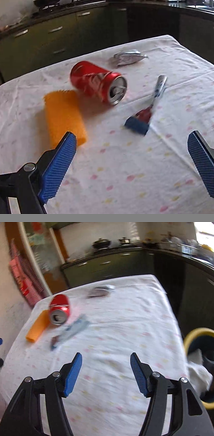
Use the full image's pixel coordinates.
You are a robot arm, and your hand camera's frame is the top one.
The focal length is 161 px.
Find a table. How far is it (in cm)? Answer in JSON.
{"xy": [183, 181], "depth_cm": 17.8}
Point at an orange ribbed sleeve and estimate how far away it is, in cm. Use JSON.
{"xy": [65, 117], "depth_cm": 24.7}
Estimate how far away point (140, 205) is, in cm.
15.7
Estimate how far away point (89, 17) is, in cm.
145.2
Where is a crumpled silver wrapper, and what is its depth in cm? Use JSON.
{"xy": [127, 58], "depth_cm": 43.1}
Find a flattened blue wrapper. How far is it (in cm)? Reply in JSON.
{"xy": [147, 108], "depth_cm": 26.3}
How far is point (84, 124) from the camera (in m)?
0.269
